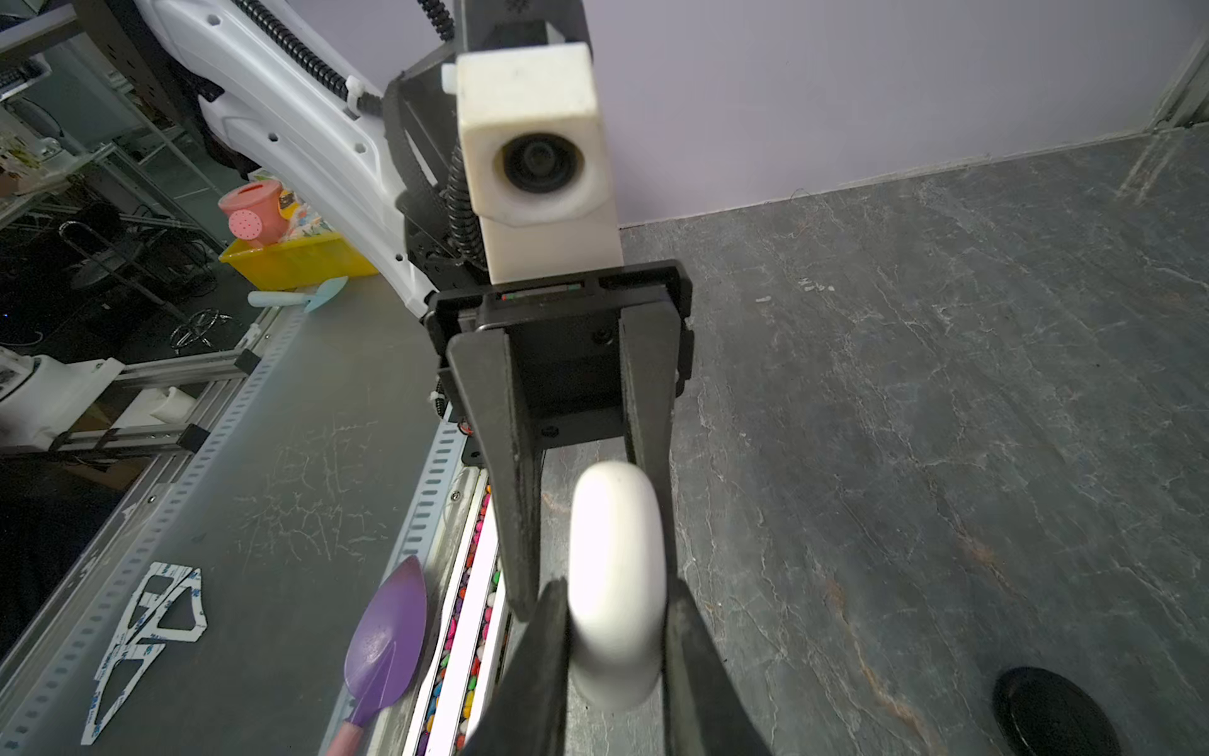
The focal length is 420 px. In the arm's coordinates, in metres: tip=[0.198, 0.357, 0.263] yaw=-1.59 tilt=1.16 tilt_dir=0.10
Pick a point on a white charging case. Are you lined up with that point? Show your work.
White charging case: pixel (614, 523)
Where the gripper would land if lowered vertically: (606, 605)
Error right in the picture ≈ 0.005 m
Error up in the picture ≈ 0.011 m
Picture right, in the arm's axes = (cos(yaw), sin(yaw)) = (cos(-1.59), sin(-1.59)) = (-0.019, -1.000)
Picture up, in the arm's axes = (-sin(yaw), cos(yaw)) = (1.000, -0.019)
Move = error right × picture right + error up × picture up = 0.005 × (-0.019, -1.000) + 0.011 × (1.000, -0.019) = (0.011, -0.005) m
Goal = tip + move = (0.198, 0.357) + (0.011, -0.005) = (0.209, 0.352) m
Length of the move = √(0.011² + (-0.005)²) = 0.012 m
Lined up (within 0.02 m)? 0.012 < 0.02, so yes
